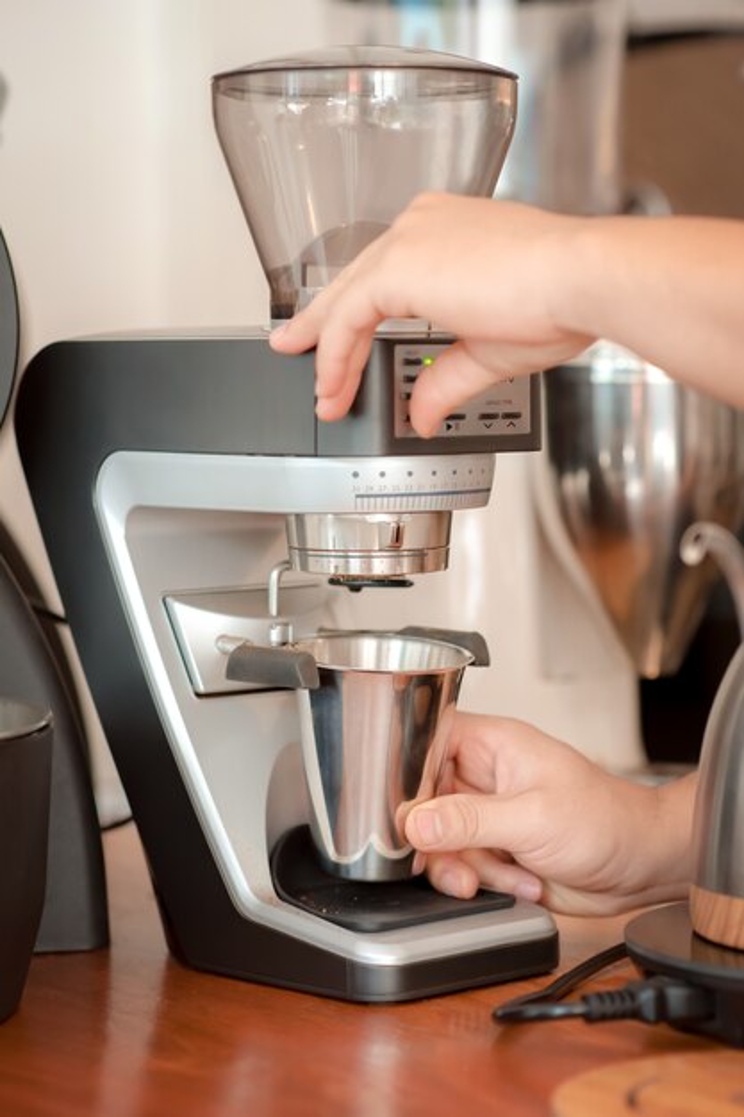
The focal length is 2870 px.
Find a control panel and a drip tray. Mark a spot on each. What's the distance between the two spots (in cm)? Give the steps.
Control panel: pixel (473, 413), depth ≈ 115.5 cm
Drip tray: pixel (364, 894), depth ≈ 119.0 cm
Difference across the image ≈ 20.3 cm
Depth difference = 119.0 − 115.5 = 3.5 cm
Total distance = √(difference across the image² + depth difference²) = √(20.3² + 3.5²) = 20.6 cm
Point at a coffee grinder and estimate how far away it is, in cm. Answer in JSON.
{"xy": [281, 541], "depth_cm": 126.3}
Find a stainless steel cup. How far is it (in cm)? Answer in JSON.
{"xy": [375, 743], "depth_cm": 116.4}
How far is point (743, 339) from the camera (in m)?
1.04
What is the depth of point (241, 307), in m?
1.62
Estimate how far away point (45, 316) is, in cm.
148.8
